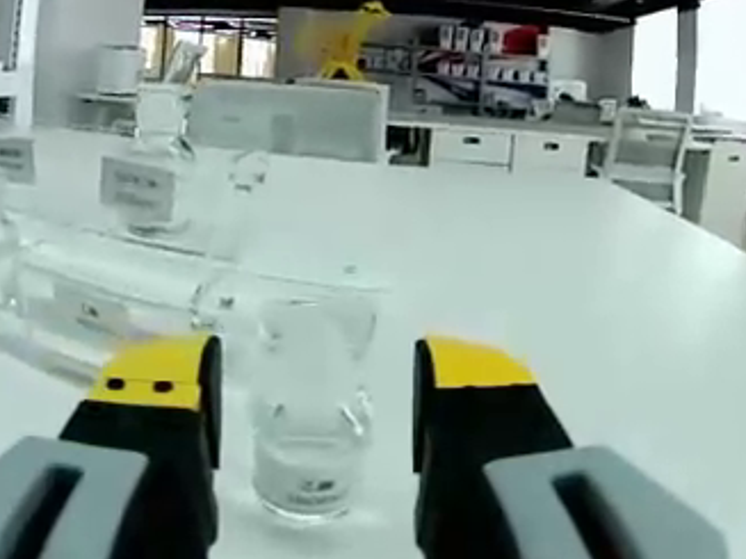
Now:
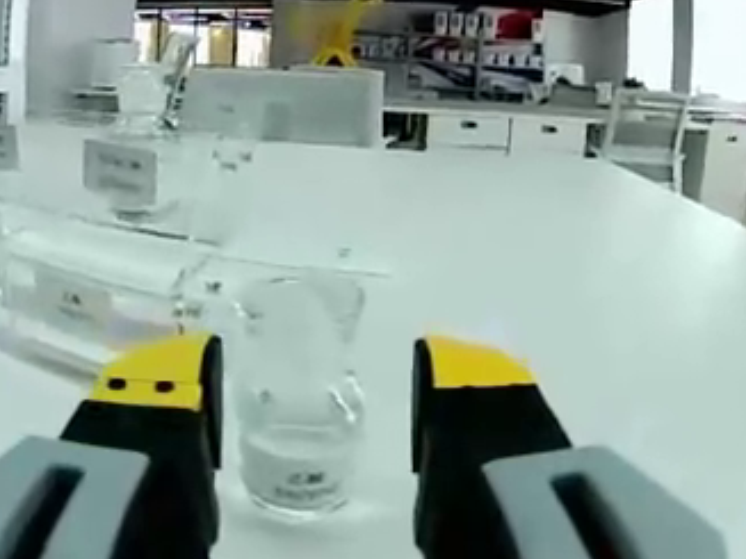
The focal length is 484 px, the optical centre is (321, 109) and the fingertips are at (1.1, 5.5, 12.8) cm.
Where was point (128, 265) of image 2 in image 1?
[144, 279]
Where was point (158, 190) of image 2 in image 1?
[175, 208]
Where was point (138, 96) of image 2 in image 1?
[157, 117]
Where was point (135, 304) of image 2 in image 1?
[152, 317]
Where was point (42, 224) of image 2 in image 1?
[58, 237]
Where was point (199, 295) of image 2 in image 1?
[213, 310]
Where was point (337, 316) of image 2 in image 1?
[351, 338]
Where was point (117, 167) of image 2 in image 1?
[134, 185]
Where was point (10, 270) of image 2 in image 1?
[25, 280]
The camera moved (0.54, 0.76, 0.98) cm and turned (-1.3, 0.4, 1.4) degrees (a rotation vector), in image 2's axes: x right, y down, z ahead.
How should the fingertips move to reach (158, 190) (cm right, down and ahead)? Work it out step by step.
In image 1: (175, 208)
Lens distortion: too large to triangulate
Depth by eye ≈ 24.9 cm
Right of the camera ≈ -8.8 cm
Down from the camera ≈ 4.4 cm
From the fingertips = (right, down, depth) - fingertips = (-8.8, 4.4, 24.9) - (1.1, 5.5, 12.8) = (-9.9, -1.1, 12.1) cm
Between the fingers? no
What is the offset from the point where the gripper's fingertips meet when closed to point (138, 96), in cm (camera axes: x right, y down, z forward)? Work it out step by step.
In image 1: (157, 117)
Lens distortion: too large to triangulate
Depth by eye ≈ 26.7 cm
Right of the camera ≈ -10.7 cm
Down from the camera ≈ -0.7 cm
From the fingertips = (right, down, depth) - fingertips = (-10.7, -0.7, 26.7) - (1.1, 5.5, 12.8) = (-11.8, -6.2, 13.9) cm
Between the fingers? no
